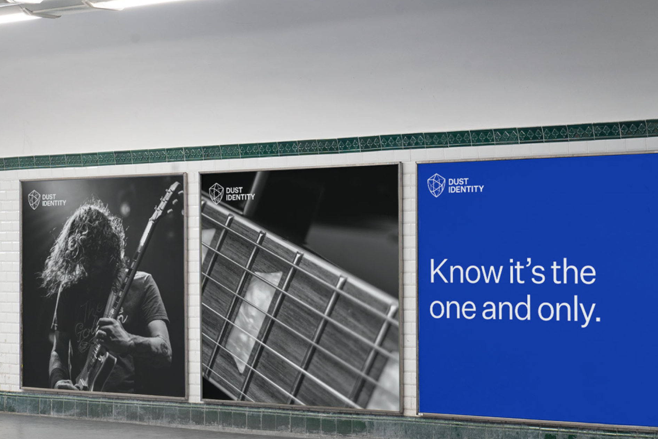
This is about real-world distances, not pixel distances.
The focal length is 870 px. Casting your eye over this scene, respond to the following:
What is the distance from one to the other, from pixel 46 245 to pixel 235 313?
2.25m

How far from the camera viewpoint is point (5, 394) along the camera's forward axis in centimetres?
882

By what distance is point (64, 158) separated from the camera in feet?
28.9

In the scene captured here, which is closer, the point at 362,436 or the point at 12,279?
the point at 362,436

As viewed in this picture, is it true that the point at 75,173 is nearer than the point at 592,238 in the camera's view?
No

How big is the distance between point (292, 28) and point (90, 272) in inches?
128

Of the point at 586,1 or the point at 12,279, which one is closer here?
the point at 586,1

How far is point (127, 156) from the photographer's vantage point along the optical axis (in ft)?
27.9

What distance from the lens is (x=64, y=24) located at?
7715 millimetres

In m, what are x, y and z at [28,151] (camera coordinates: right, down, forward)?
(-3.04, -0.68, 8.94)

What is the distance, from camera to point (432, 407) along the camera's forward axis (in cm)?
705

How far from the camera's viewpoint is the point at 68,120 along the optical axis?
8.65 meters

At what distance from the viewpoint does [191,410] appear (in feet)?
26.3

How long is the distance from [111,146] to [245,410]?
2.90 meters

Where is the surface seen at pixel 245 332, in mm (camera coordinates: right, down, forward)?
(-752, 1019, 7802)

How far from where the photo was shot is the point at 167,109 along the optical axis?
814 cm

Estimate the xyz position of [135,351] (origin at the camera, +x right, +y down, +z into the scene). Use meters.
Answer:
(-1.85, 1.27, 8.33)

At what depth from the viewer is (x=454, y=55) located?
6918 mm

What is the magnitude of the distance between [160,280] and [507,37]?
3.89m

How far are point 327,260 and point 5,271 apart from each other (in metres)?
3.63

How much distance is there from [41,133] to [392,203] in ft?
12.4
